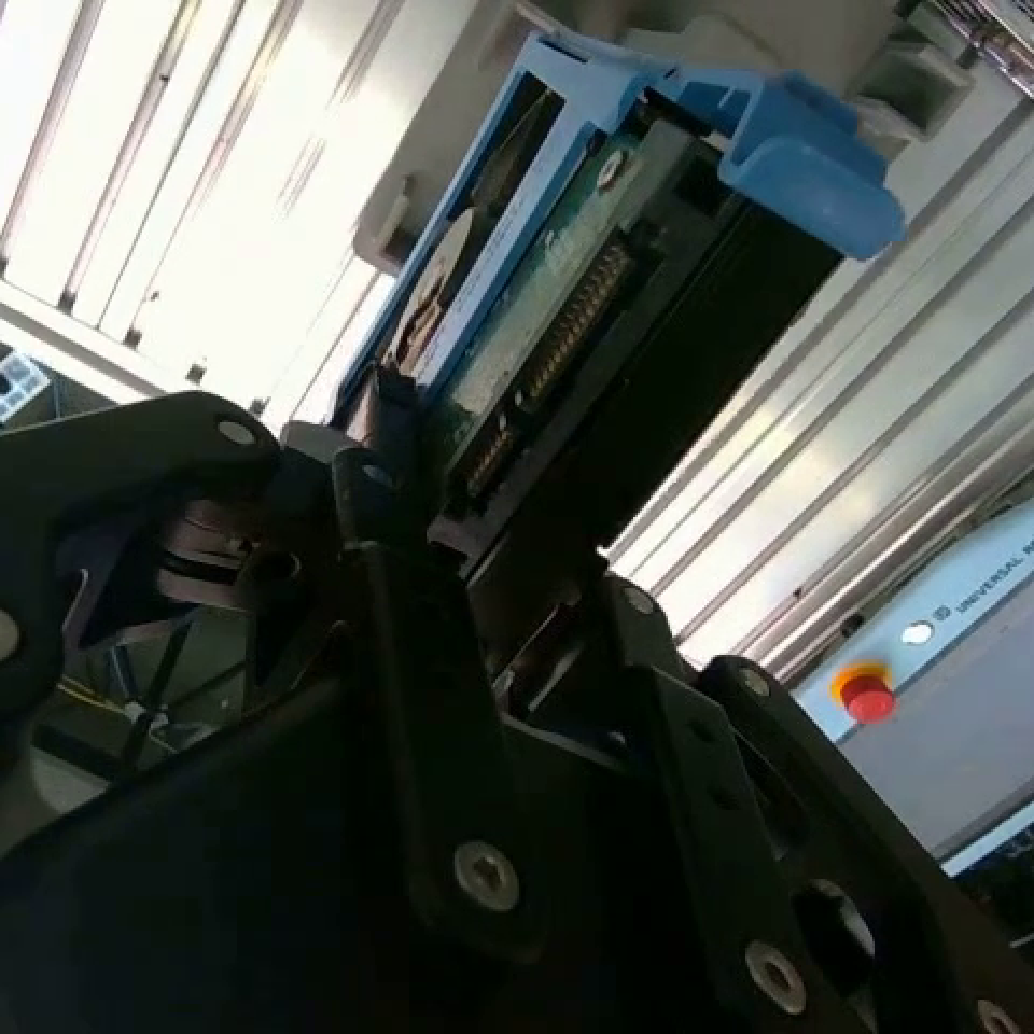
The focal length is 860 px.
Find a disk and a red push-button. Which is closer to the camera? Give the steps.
Disk: at (580, 281), depth ~ 11.4 cm
Red push-button: at (867, 692), depth ~ 52.3 cm
Depths: 11.4 < 52.3
Closer to the camera: disk
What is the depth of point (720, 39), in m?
0.269
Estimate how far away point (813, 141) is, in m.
0.095
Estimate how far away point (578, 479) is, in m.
0.120
